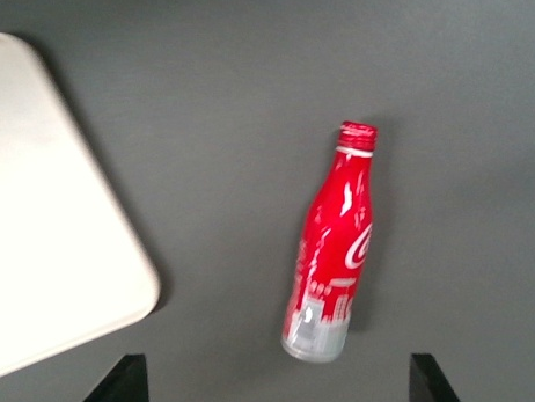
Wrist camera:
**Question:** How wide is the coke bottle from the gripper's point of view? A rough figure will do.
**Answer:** About 2 inches

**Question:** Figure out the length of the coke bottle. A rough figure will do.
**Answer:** About 7 inches

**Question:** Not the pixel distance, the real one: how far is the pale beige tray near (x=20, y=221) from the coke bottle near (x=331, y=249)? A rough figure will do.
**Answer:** About 11 inches

